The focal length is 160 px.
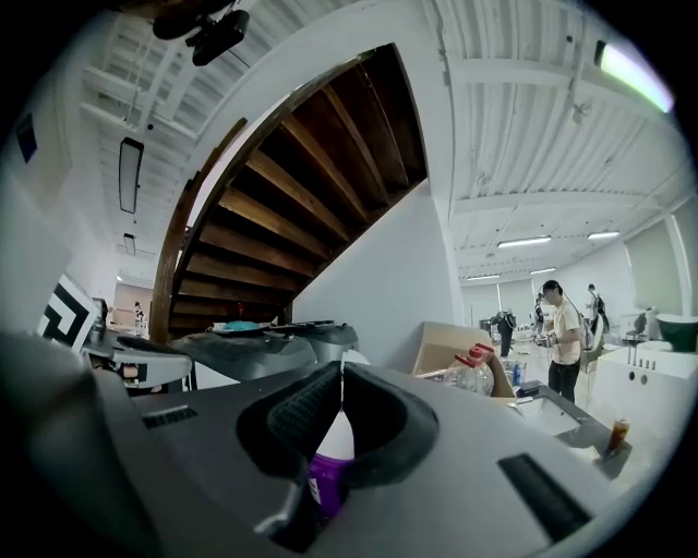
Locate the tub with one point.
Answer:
[322,480]

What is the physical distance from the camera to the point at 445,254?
1.33 meters

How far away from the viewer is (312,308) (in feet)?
5.90

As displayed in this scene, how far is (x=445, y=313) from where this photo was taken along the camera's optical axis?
4.137ft

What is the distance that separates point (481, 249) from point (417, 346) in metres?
3.13

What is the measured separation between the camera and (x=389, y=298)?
4.786ft

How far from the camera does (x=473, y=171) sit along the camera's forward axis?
130.5 centimetres

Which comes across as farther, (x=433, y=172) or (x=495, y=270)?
(x=495, y=270)

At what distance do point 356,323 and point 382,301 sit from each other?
330mm

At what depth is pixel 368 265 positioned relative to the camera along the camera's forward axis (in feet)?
5.18

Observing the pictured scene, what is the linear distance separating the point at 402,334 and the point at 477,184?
77.05 inches

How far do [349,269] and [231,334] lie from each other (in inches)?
49.04

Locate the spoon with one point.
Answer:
(336, 433)

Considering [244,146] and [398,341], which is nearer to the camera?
[244,146]

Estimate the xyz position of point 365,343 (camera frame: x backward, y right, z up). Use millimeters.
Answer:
(-1484, 195, -569)

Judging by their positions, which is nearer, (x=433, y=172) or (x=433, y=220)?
(x=433, y=172)

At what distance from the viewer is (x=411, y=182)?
142.3 centimetres

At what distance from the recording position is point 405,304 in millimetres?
1398

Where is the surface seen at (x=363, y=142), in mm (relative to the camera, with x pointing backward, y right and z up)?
(-949, 131, 999)
